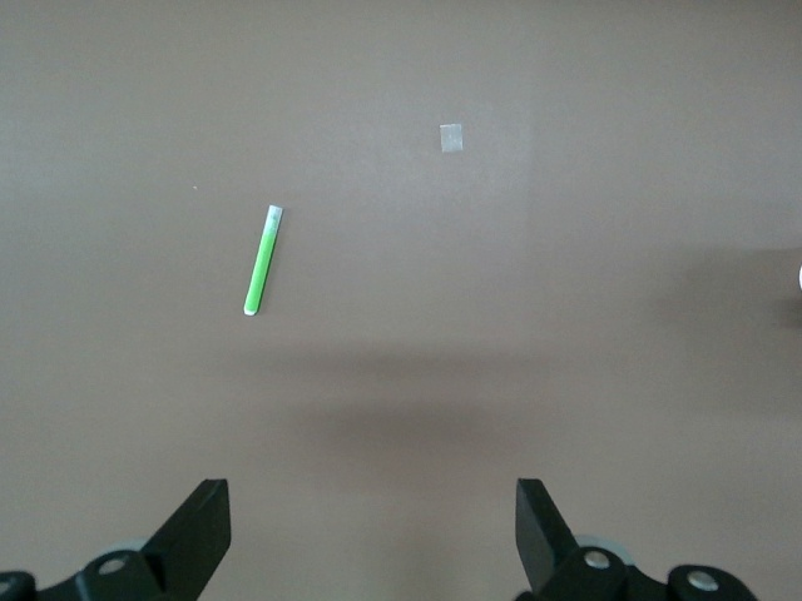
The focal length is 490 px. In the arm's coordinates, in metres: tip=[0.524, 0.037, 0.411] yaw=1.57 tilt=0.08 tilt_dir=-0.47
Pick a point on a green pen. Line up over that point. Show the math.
Green pen: at (261, 262)
Going straight down, the gripper lands at: (409, 302)
Gap right in the picture ≈ -0.170 m
Gap up in the picture ≈ 0.051 m
Picture right, in the arm's axes = (cos(yaw), sin(yaw)) = (cos(1.57), sin(1.57)) = (0.001, 1.000)
Picture up, in the arm's axes = (-sin(yaw), cos(yaw)) = (-1.000, 0.001)
Move = gap right * picture right + gap up * picture up = -0.170 * (0.001, 1.000) + 0.051 * (-1.000, 0.001) = (-0.051, -0.170) m
Goal = tip + move = (0.524, 0.037) + (-0.051, -0.170) = (0.473, -0.133) m
Distance to move = sqrt((-0.051)^2 + (-0.170)^2) = 0.177 m
Lined up to begin with (within 0.02 m)? 0.177 >= 0.02, so no
